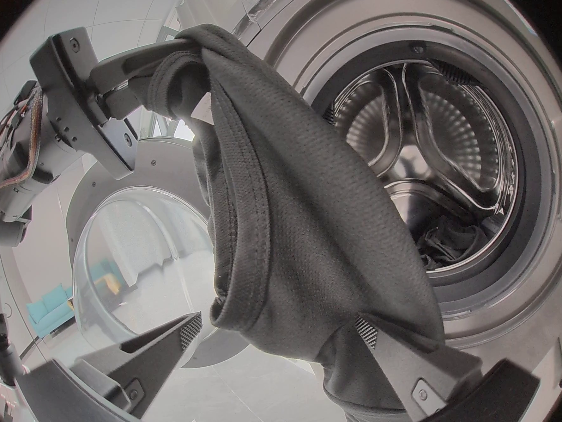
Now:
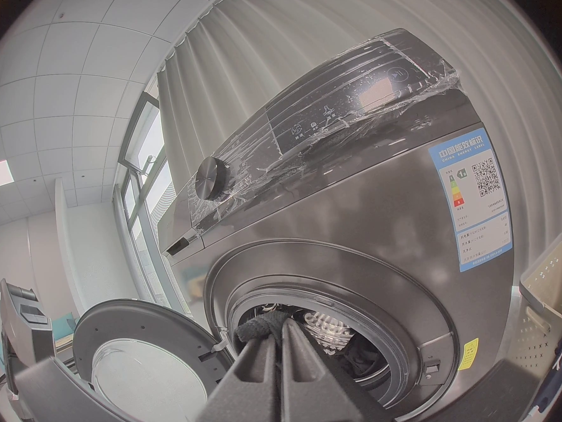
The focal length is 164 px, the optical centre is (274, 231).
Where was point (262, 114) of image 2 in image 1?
out of view
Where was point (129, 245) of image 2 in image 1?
hidden
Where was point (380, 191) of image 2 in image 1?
out of view
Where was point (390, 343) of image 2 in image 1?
moved
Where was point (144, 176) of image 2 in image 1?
hidden
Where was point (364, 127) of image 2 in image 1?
out of view
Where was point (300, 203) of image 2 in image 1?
out of view
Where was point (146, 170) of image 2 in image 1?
hidden
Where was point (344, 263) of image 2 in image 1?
out of view
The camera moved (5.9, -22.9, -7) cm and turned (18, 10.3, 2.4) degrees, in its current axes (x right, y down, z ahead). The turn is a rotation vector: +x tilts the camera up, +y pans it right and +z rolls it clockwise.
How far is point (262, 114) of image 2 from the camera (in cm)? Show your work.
Same point in image 1: out of view, so can't triangulate
Depth: about 15.9 cm
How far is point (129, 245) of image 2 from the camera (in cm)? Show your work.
Same point in image 1: hidden, so can't triangulate
Depth: about 250.5 cm
